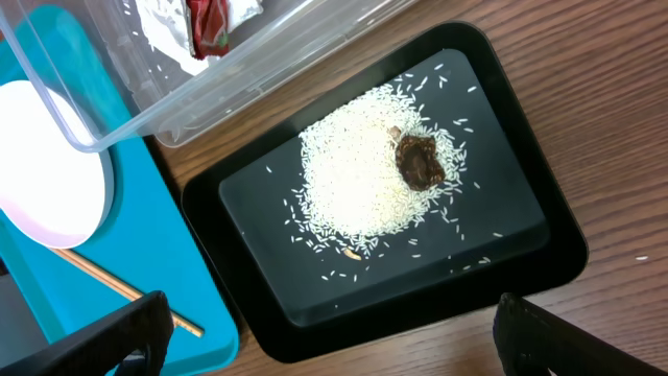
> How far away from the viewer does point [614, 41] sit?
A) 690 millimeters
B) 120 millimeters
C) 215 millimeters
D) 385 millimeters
C) 215 millimeters
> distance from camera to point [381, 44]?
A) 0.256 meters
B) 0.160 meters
A) 0.256 meters
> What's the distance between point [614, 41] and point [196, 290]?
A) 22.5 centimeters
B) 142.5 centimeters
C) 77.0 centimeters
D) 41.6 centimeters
D) 41.6 centimeters
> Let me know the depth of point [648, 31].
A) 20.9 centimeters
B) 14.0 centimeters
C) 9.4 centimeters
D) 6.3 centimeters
A) 20.9 centimeters
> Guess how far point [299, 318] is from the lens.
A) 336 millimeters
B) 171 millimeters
A) 336 millimeters
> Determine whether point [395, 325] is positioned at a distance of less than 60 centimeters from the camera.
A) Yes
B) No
A) Yes
